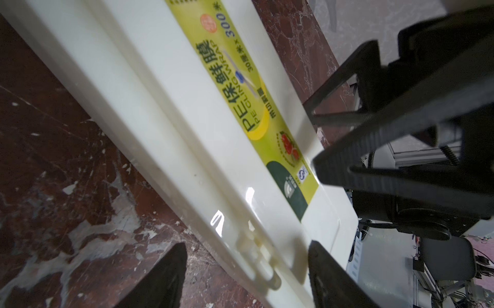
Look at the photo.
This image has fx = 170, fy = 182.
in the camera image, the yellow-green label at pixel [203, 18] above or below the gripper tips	Above
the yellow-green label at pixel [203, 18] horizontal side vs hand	Left
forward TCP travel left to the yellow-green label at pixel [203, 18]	32 mm
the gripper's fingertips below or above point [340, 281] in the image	Above
